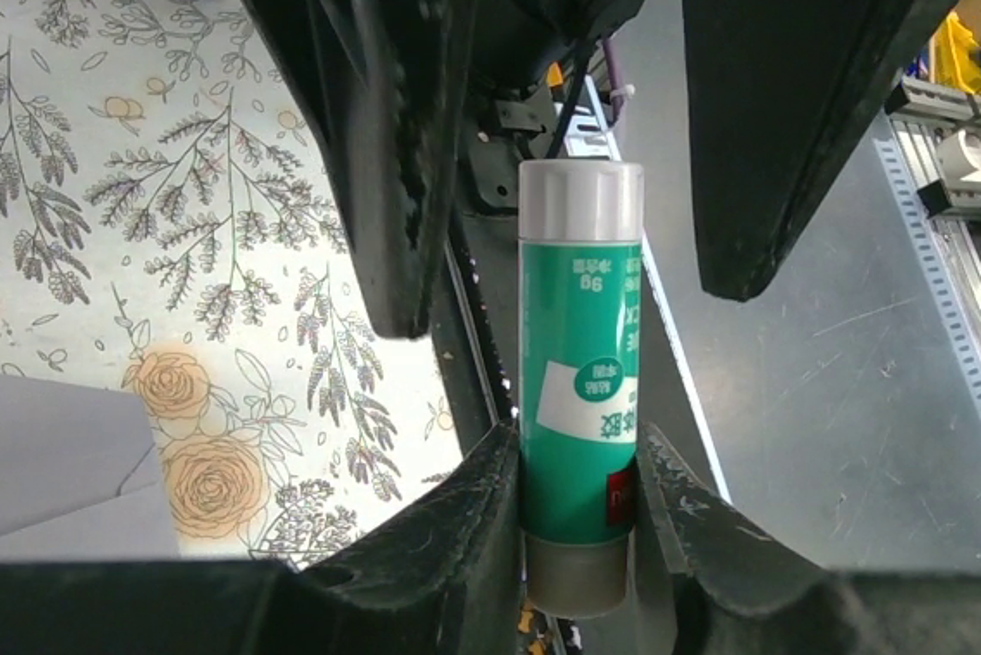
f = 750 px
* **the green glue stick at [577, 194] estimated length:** 2.9 in
